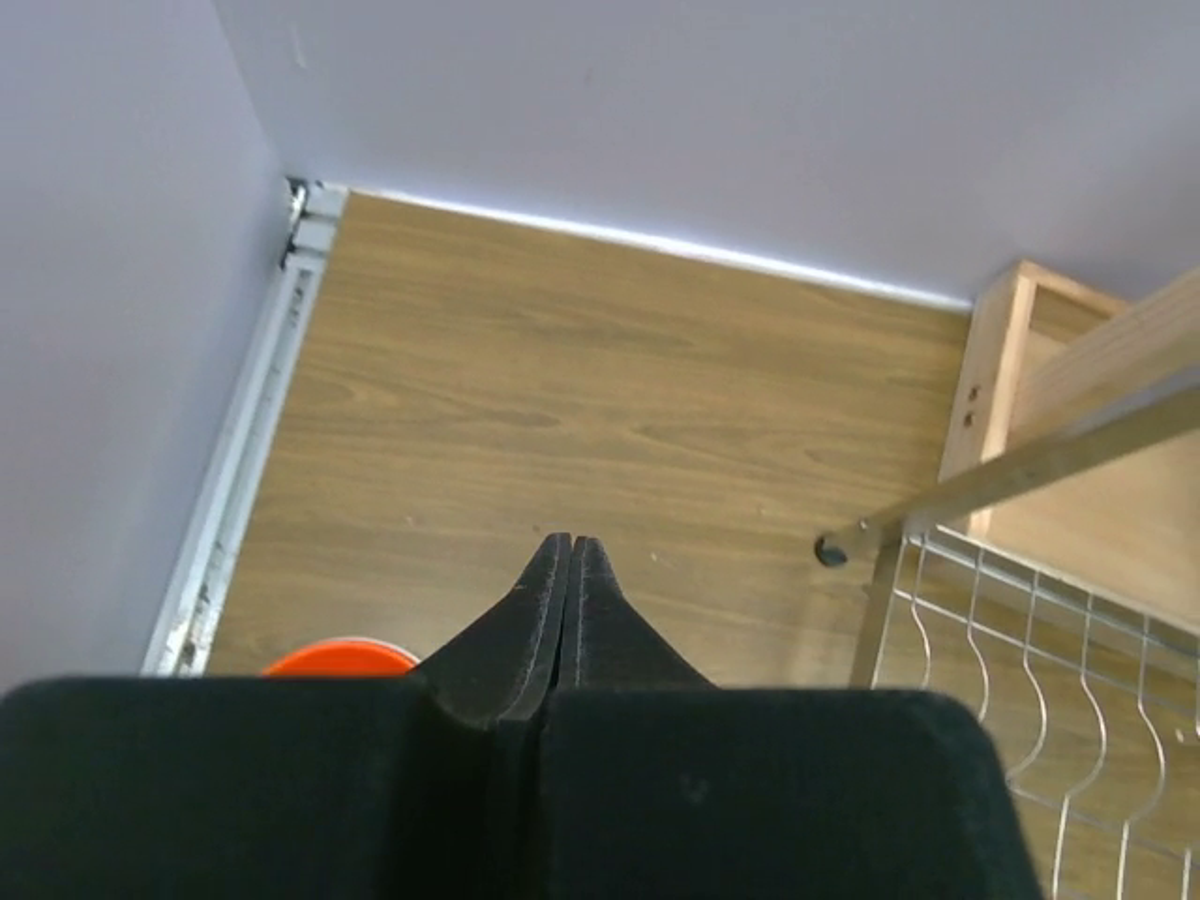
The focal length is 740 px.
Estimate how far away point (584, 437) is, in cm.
49.4
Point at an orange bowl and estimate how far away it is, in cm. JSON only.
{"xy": [344, 657], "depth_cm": 36.2}
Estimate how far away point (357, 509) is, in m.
0.458
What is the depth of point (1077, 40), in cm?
37.3
